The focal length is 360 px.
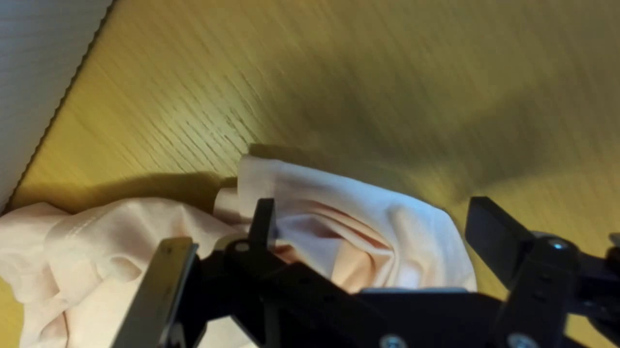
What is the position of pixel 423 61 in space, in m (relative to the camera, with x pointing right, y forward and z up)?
(0.050, 0.156, 0.050)

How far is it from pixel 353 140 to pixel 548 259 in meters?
0.093

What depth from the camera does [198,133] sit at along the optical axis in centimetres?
17.7

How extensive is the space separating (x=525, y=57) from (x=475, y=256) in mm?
102

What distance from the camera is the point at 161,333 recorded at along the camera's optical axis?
3.14 inches

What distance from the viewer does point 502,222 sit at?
13.4 cm

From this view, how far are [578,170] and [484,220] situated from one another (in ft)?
0.213

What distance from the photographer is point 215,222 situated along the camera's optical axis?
173mm

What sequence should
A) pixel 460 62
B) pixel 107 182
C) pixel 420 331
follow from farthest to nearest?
pixel 107 182 > pixel 460 62 > pixel 420 331

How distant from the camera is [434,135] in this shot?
6.64 inches

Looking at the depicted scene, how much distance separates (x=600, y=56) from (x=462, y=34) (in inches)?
2.34

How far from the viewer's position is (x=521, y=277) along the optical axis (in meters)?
0.092

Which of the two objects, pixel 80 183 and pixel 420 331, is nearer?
pixel 420 331

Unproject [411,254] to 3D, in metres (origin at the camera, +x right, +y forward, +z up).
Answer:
(0.050, 0.176, -0.040)

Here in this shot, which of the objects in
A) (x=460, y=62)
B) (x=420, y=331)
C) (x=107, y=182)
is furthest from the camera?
(x=107, y=182)

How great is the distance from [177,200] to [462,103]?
0.152m

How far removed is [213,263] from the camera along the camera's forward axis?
11.4cm

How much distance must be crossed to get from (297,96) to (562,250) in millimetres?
118

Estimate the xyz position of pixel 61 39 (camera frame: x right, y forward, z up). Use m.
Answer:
(-0.102, 0.146, 0.055)

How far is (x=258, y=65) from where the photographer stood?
0.162 m

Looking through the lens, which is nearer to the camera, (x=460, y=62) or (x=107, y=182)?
(x=460, y=62)

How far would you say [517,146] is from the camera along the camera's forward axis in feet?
0.551
